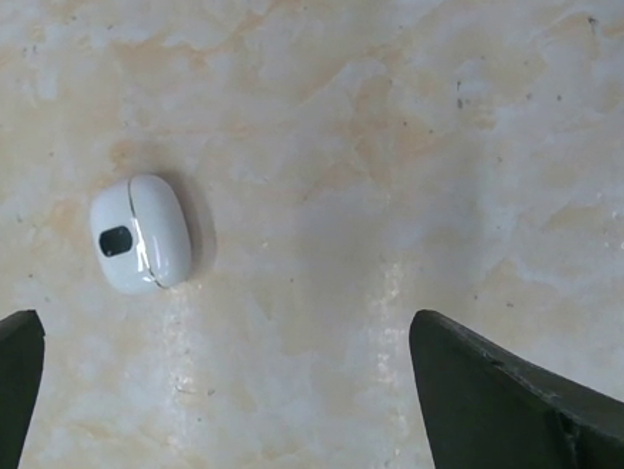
> For the white charging case, is its width over 80 mm?
Nope
> From this vantage point, how far off is the white charging case? Measure in mm.
About 275 mm
